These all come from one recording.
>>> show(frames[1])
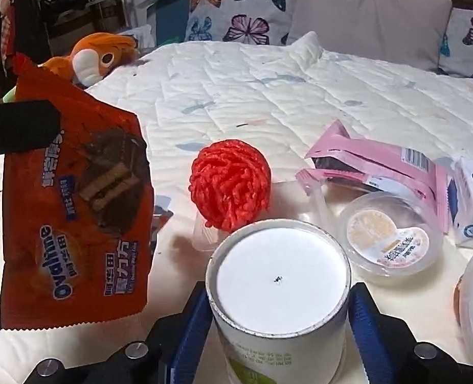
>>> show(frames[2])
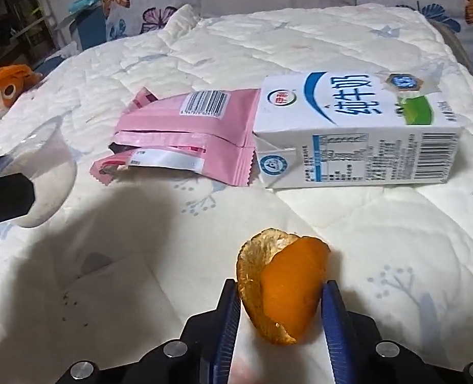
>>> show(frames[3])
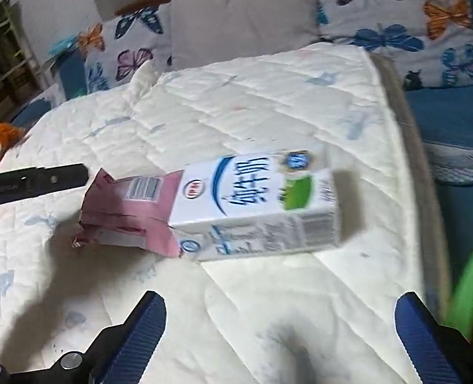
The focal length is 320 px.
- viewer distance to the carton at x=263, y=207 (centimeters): 19
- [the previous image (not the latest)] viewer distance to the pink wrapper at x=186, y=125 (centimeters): 20
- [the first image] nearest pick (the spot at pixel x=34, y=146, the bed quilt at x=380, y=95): spot at pixel x=34, y=146
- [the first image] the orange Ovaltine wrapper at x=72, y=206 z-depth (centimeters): 12
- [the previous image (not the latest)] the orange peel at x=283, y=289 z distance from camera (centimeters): 11
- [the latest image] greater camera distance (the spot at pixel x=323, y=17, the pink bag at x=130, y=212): spot at pixel x=323, y=17
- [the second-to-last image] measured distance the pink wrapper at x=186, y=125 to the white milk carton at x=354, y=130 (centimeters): 11
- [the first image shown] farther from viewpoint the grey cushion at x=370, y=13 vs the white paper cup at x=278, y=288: grey cushion
